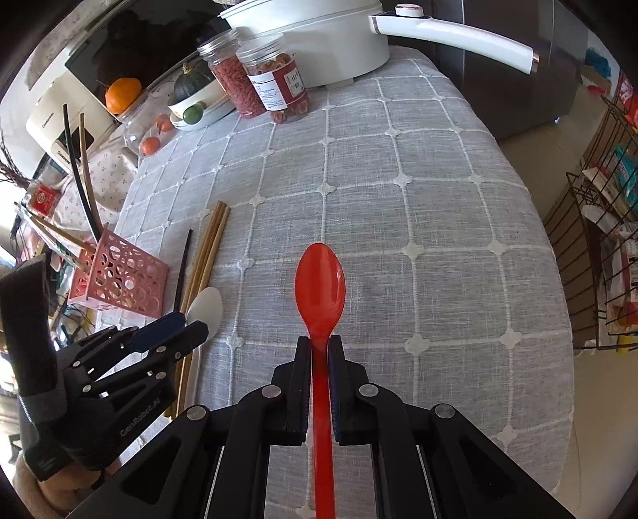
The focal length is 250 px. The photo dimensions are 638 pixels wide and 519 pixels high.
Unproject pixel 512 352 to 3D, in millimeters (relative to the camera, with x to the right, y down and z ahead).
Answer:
(133, 50, 127)

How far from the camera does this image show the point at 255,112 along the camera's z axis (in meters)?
0.290

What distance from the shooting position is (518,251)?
0.146m

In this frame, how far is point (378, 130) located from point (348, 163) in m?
0.059

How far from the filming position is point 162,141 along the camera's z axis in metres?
0.366

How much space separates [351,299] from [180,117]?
1.359ft

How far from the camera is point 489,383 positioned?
127 mm

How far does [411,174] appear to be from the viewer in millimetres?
195

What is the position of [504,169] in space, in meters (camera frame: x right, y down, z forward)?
(0.176, -0.107, 0.168)

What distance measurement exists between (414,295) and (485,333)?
0.060 m

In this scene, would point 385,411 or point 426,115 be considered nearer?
point 385,411

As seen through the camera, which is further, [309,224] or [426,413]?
[309,224]

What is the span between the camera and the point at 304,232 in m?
0.208

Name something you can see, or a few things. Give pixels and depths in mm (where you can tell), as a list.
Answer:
- long handle [458,38]
- red plastic spoon [319,288]: 123 mm

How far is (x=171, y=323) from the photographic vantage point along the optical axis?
178 millimetres

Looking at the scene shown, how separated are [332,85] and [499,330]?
0.352 metres

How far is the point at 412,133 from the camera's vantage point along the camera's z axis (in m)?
0.209

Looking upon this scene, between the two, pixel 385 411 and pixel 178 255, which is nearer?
pixel 385 411
